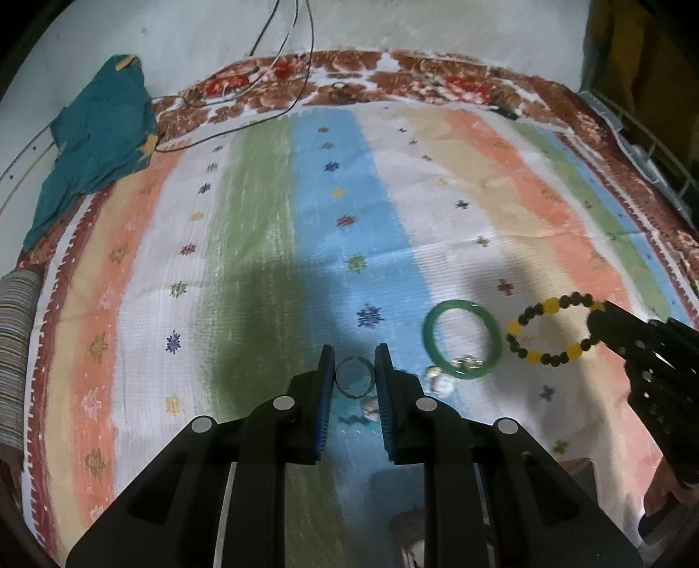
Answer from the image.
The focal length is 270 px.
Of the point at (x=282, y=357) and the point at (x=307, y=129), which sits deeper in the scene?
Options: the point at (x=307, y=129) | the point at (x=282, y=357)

the point at (x=307, y=129)

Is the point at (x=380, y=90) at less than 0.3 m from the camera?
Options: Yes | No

No

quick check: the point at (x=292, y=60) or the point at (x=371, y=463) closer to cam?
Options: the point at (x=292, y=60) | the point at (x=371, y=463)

the point at (x=371, y=463)

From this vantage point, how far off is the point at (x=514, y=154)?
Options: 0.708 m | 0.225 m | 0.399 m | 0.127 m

0.399 m

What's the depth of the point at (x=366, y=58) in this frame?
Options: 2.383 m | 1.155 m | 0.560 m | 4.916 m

0.560 m

